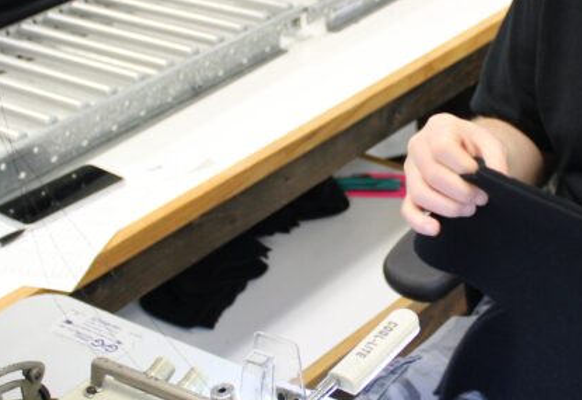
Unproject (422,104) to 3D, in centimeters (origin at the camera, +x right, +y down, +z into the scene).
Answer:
(22, -16, 196)

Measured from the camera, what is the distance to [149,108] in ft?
5.64

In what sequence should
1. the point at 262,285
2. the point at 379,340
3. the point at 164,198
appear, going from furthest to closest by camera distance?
the point at 262,285, the point at 164,198, the point at 379,340

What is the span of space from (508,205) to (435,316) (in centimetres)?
70

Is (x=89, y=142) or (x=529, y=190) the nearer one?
(x=529, y=190)

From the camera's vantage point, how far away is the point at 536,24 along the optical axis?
1.44m

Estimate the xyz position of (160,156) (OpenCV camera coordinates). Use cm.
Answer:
(-18, -6, 164)

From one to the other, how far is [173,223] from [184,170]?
111 mm

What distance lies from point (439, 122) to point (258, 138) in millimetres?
446

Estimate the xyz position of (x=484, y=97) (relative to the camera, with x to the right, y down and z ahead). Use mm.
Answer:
(250, -132, 1525)

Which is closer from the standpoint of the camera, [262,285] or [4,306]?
[4,306]

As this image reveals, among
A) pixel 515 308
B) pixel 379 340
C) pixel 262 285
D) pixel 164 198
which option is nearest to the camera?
pixel 379 340

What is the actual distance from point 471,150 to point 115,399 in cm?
49

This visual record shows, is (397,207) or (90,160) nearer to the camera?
(90,160)

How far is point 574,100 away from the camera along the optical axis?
1.41 m

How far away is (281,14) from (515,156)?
1.92 feet

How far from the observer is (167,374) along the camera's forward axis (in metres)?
1.08

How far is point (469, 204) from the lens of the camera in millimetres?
1196

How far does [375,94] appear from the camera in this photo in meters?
1.78

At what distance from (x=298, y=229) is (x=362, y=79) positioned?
12.0 inches

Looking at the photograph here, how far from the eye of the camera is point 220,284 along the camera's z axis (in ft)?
5.90

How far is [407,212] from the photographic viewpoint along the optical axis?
49.0 inches

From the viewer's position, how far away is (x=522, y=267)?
3.93 feet
